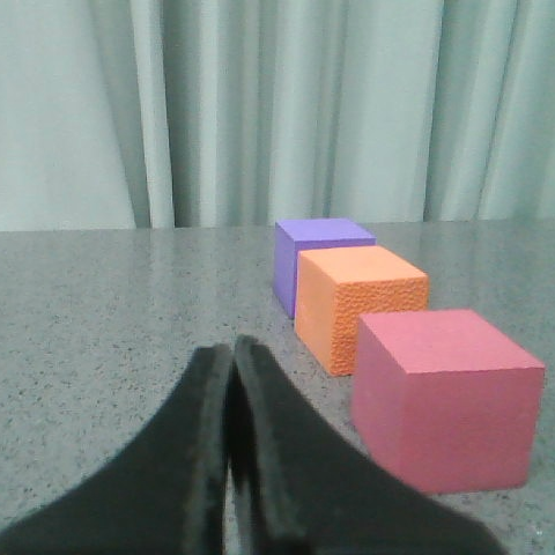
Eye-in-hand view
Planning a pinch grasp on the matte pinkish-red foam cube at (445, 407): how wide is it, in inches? 3.2 in
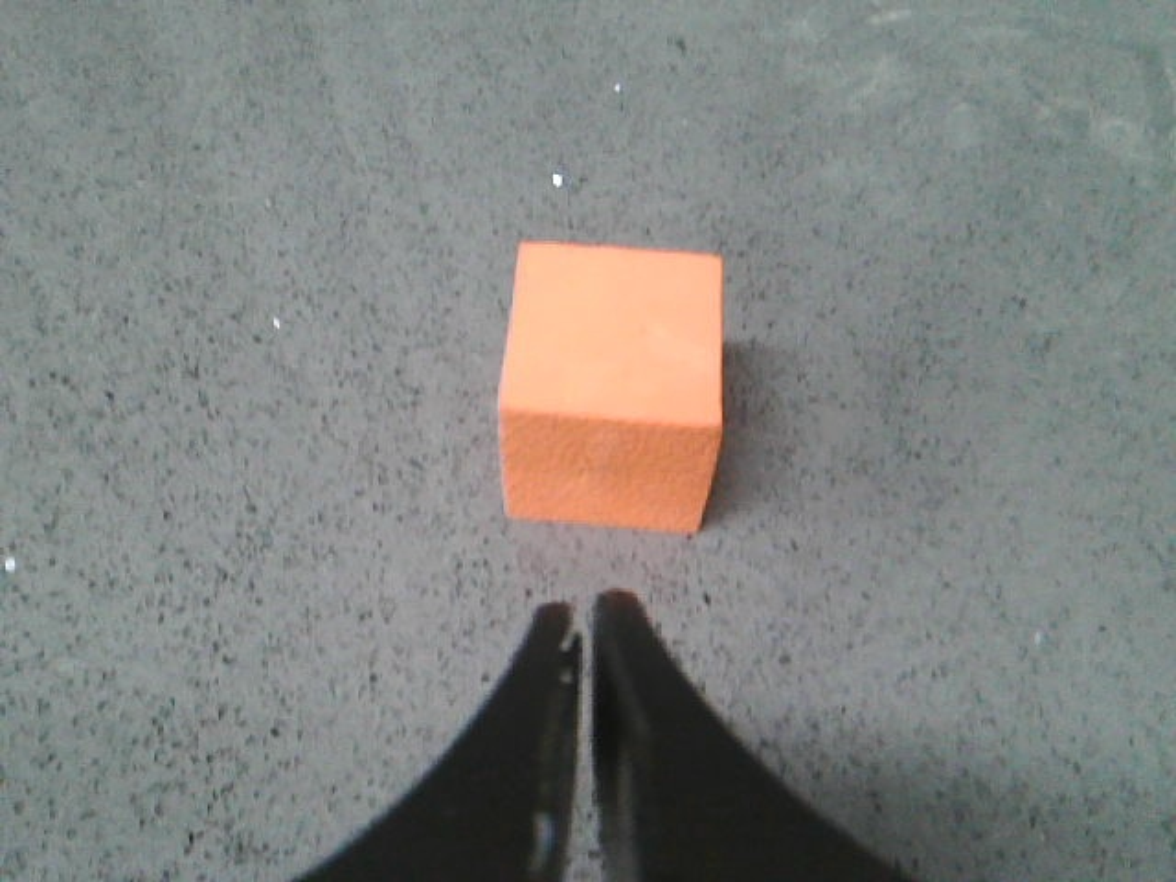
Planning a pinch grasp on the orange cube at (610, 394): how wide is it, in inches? 2.2 in
